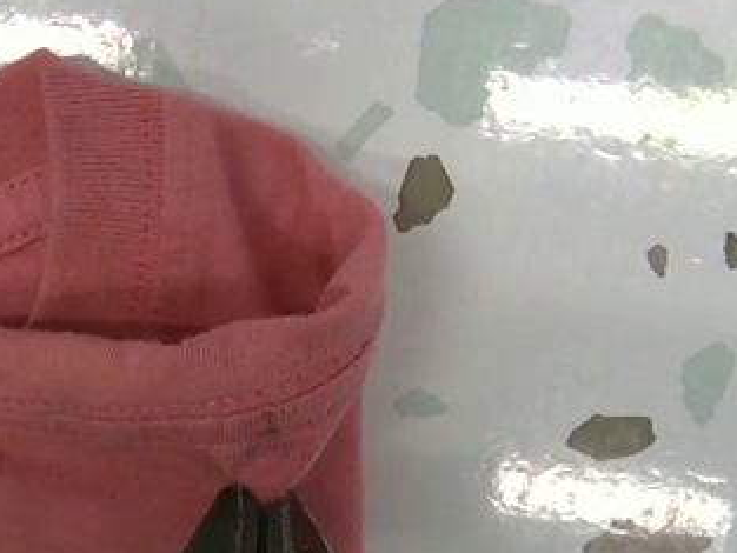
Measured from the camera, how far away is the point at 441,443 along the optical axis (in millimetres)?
160

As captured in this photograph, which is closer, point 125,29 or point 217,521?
point 217,521

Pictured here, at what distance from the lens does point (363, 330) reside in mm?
140

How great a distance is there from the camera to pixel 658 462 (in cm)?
16.0

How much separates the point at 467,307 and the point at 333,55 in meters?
0.045

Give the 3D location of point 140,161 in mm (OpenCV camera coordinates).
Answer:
(-35, -18, 144)

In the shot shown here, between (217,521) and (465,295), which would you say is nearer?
(217,521)

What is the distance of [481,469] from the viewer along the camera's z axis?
0.161 meters

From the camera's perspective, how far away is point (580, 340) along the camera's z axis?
0.515ft

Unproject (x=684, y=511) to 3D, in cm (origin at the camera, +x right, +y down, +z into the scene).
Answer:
(5.4, 4.1, 16.2)

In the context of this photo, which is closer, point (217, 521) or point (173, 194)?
point (217, 521)

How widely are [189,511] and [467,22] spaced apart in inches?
3.53

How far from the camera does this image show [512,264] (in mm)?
155

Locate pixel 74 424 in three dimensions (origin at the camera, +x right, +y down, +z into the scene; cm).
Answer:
(-4.8, 2.4, 14.7)

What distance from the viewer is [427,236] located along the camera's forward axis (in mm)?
154

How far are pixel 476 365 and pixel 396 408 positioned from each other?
0.015m

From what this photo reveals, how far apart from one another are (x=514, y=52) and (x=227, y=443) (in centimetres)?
7.5

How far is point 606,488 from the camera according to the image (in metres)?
0.161

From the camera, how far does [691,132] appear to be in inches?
5.96
